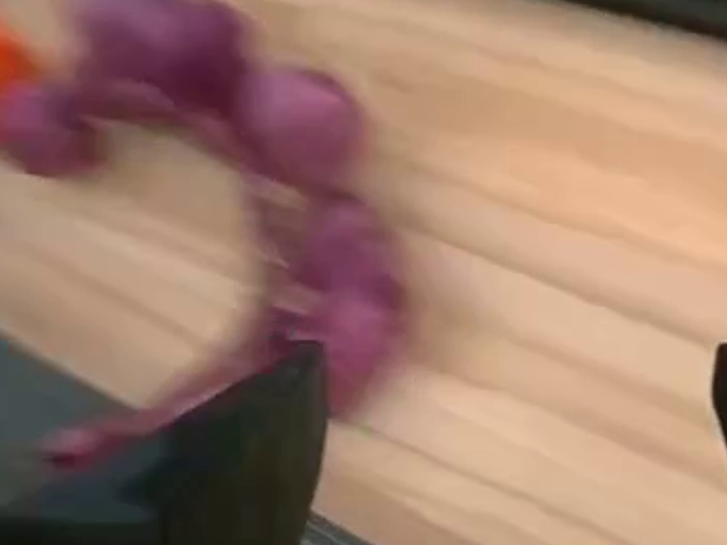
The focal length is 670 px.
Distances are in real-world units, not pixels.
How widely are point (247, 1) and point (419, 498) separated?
0.952 ft

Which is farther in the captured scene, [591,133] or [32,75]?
[32,75]

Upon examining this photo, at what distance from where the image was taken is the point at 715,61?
29.0cm

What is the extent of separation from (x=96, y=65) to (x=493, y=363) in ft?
0.811

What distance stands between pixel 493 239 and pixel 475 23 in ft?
0.380

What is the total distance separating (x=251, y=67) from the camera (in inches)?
12.05

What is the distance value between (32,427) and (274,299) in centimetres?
19.1

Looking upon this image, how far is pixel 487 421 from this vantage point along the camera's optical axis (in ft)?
0.983

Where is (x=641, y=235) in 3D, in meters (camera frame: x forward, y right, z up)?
(0.289, 0.125, 0.017)

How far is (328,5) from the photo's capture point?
0.377 m

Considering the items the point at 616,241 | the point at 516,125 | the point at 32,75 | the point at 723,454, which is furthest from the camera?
the point at 32,75

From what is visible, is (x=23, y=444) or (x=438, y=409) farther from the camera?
(x=23, y=444)

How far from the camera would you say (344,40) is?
0.368 meters

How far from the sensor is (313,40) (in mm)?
376

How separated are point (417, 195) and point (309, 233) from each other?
68 mm

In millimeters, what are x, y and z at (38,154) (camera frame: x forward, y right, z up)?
(372, -166, 61)

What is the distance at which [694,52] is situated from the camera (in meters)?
0.294

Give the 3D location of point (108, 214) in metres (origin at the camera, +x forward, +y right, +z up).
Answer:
(0.404, -0.142, 0.033)

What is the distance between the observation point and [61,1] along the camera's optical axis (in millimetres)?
455

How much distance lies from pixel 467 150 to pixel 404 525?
0.585 ft

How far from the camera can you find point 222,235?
0.373m

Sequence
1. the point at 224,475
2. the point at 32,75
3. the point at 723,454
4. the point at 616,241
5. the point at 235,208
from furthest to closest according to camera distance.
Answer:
the point at 32,75
the point at 235,208
the point at 616,241
the point at 723,454
the point at 224,475

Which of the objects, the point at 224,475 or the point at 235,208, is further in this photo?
the point at 235,208
